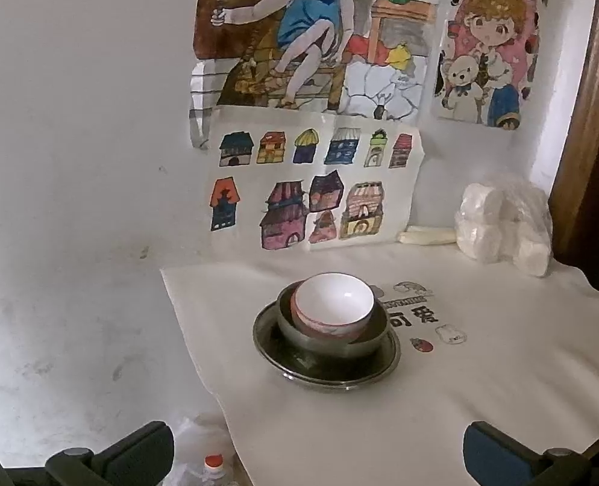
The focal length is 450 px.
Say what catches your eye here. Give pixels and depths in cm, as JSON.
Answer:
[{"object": "flat metal plate", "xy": [327, 367], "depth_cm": 47.0}, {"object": "white bowl", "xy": [335, 303], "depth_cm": 50.0}]

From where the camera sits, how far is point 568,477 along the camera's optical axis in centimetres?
7.1

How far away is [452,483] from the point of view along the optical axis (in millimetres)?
367

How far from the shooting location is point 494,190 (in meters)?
0.76

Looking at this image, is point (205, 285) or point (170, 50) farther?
point (205, 285)

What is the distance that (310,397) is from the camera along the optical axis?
17.97 inches

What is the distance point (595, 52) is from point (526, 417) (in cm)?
75.1

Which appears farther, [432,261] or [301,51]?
[432,261]

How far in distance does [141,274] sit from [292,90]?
34.9 cm

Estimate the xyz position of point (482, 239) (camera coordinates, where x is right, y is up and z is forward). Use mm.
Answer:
(336, 13, 786)

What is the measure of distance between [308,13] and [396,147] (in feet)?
0.92

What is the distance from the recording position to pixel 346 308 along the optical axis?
0.49 metres

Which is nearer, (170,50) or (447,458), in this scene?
(447,458)

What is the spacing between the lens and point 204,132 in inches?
23.60

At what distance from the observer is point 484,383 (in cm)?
50.5

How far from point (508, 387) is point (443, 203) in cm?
43.9

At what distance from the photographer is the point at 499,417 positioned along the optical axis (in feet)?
1.48

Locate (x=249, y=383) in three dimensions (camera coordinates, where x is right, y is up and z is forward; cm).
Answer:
(-5.5, -14.9, 46.5)
